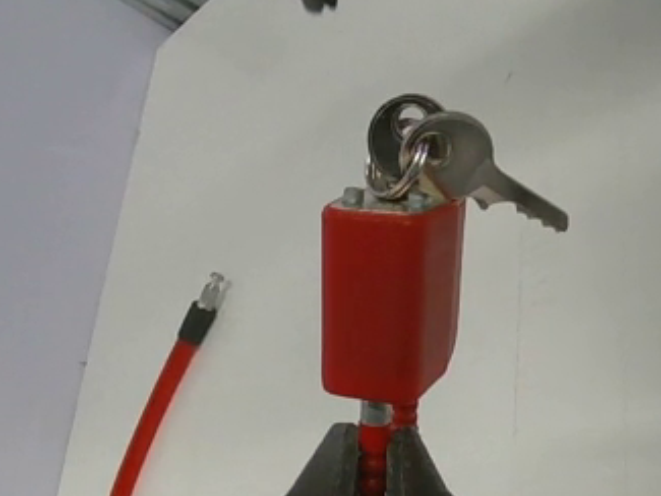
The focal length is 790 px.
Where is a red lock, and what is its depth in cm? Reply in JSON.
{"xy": [393, 259], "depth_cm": 11.7}
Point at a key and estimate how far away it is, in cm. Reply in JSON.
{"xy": [452, 145], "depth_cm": 12.2}
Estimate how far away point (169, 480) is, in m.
0.493
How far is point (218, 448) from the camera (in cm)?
46.0
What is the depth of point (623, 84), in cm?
31.1
